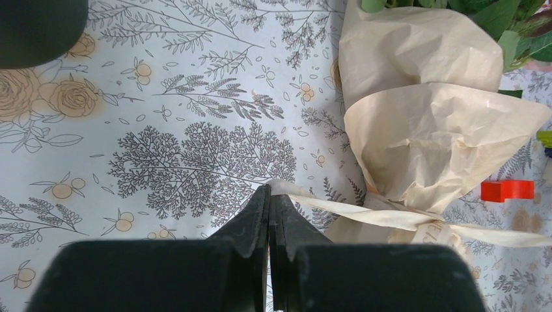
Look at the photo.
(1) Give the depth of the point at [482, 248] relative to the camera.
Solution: ~15.0 in.
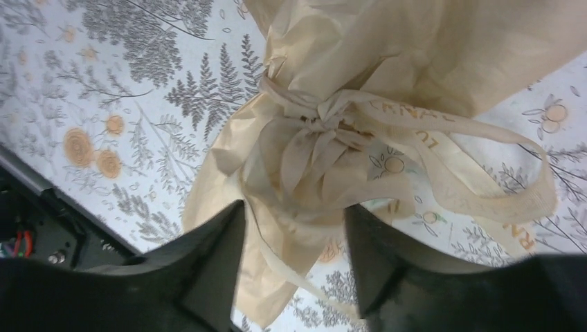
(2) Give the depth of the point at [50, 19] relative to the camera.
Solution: ~10.9 in.
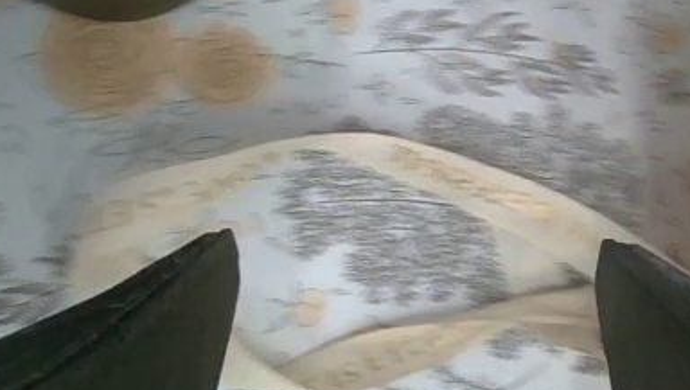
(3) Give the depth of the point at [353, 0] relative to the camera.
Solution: ~11.9 in.
